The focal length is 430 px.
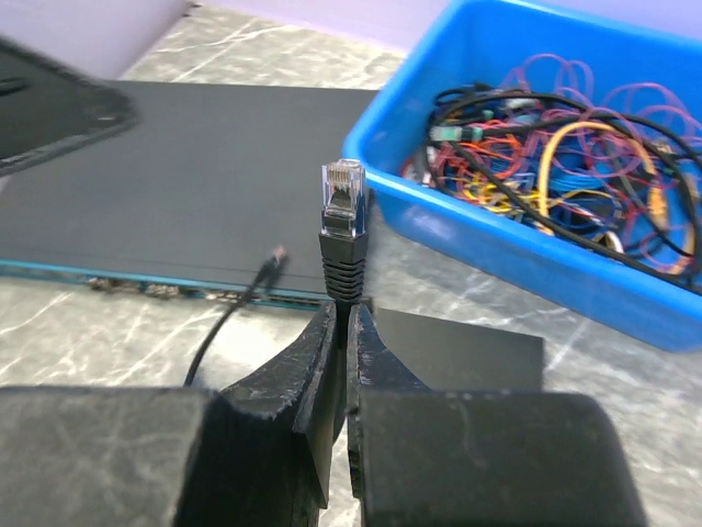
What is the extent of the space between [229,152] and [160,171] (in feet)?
0.276

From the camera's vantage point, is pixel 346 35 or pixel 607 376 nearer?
pixel 607 376

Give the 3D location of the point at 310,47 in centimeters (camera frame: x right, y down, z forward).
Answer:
(-7.5, -33.1, 66.7)

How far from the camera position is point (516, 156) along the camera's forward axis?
436 mm

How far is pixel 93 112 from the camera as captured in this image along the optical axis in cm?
15.8

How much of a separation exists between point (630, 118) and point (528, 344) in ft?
0.911

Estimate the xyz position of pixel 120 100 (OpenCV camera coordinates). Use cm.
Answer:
(-9.2, -6.2, 16.4)

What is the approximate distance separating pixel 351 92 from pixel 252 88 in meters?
0.132

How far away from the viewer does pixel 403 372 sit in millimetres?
88

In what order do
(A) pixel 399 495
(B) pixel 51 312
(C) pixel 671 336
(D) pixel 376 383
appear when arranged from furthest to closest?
(B) pixel 51 312 → (C) pixel 671 336 → (D) pixel 376 383 → (A) pixel 399 495

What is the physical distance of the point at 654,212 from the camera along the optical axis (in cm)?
45.8

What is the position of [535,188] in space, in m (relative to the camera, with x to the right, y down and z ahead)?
(0.175, -0.072, 0.427)

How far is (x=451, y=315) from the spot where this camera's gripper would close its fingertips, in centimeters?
31.6

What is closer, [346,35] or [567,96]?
[567,96]

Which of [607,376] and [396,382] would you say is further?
[607,376]

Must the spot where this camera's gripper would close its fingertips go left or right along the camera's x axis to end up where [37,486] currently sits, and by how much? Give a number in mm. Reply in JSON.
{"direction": "left", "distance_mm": 17}

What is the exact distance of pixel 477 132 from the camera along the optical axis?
0.396 meters

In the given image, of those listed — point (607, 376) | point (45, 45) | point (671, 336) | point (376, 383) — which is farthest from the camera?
point (45, 45)

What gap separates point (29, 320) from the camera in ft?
1.563

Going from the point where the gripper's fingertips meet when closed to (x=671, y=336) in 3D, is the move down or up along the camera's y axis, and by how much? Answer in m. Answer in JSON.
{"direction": "down", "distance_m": 0.048}

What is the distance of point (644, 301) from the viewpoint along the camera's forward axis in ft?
1.139

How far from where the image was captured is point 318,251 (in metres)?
0.443

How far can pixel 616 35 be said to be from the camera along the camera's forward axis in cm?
45.3

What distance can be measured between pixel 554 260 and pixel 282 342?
26.9 cm

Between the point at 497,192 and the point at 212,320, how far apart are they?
12.87 inches

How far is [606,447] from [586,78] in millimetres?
577

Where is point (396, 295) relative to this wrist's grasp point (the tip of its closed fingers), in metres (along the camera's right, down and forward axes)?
(0.045, 0.018, 0.311)
